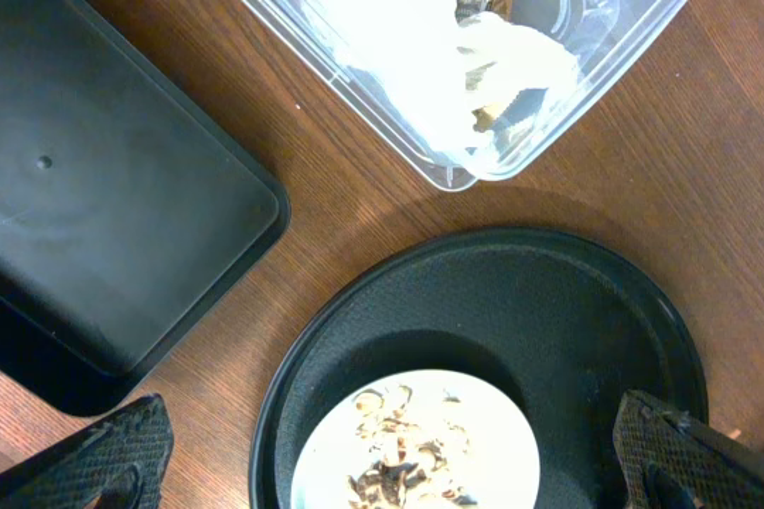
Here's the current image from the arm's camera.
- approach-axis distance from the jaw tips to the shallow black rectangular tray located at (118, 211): 20.2 cm
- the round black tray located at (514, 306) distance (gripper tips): 26.8 cm
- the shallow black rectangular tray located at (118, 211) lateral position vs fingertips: 17.8 cm to the left
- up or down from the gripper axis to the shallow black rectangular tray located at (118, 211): down
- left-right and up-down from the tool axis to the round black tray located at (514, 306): 8.8 cm to the right; 11.5 cm down
